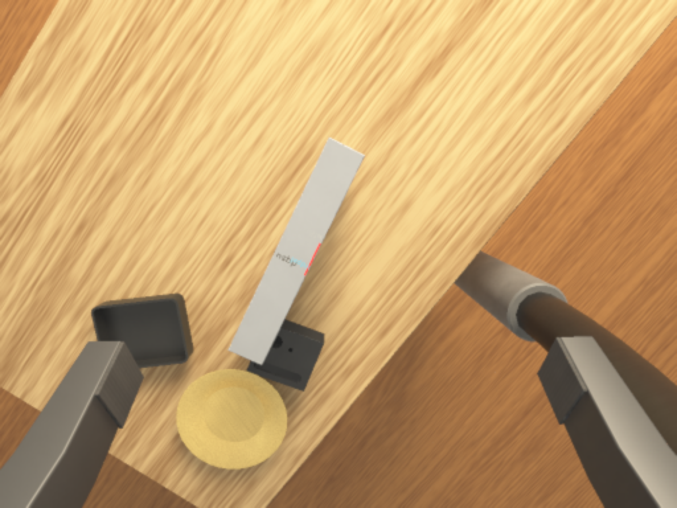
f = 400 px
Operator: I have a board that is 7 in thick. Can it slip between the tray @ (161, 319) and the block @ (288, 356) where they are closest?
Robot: no
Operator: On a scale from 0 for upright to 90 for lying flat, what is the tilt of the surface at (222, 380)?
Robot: 67°
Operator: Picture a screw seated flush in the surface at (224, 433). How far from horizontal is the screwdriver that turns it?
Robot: 89°
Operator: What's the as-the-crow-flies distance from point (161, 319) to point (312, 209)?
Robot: 13 in
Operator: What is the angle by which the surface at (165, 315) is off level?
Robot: 0°
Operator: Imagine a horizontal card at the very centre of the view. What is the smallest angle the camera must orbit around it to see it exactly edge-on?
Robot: 79°
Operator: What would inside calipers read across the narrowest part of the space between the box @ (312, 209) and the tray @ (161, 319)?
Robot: 4 in
